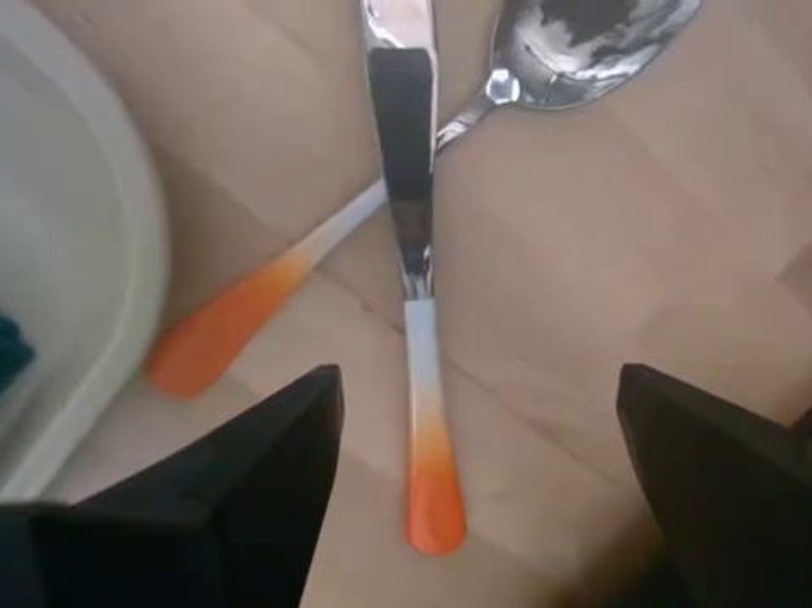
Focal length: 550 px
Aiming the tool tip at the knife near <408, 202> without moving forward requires 1 centimetre to the left and 3 centimetres up.
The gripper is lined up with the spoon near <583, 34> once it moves 3 centimetres to the right and 7 centimetres up.
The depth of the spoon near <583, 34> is 15 centimetres.
